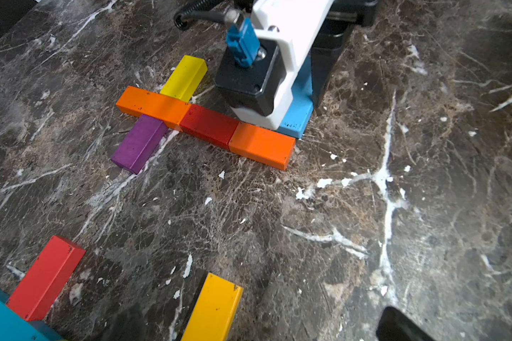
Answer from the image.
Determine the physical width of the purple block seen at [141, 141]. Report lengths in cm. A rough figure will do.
Approximately 3 cm.
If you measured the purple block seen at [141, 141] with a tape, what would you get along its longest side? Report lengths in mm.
Approximately 60 mm.
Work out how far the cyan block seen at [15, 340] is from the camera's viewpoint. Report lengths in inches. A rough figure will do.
Approximately 7 in.
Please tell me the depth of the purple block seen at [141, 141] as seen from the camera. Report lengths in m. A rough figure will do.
Approximately 0.25 m.
